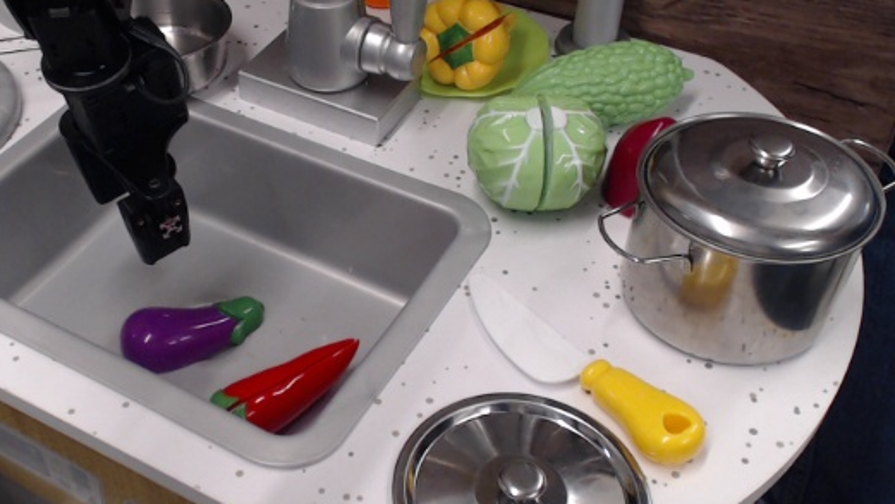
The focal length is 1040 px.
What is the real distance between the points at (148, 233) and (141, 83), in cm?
7.1
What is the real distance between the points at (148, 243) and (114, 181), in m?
0.068
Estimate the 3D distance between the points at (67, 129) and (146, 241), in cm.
7.4
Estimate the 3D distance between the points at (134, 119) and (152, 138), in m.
0.013
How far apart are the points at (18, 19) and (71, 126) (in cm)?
9.1
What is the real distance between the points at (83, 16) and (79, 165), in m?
0.118
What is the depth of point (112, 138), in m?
0.483
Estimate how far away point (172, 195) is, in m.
0.492
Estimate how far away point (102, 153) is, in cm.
48.7
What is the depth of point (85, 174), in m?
0.540
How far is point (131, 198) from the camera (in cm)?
48.9
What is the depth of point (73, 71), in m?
0.455
